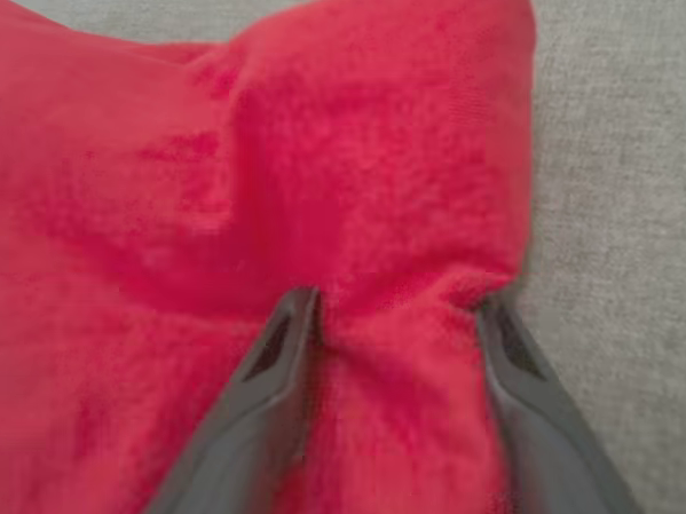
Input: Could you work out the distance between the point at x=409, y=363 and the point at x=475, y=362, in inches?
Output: They're about 0.4 in apart.
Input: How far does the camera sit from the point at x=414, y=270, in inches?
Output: Its depth is about 3.8 in.
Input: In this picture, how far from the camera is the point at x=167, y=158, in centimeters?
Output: 11.3 cm, roughly.
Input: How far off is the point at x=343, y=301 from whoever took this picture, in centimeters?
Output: Maybe 9.9 cm.
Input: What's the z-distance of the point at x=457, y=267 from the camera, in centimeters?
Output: It's 9.3 cm away.
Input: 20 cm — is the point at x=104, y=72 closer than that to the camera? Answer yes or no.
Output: yes
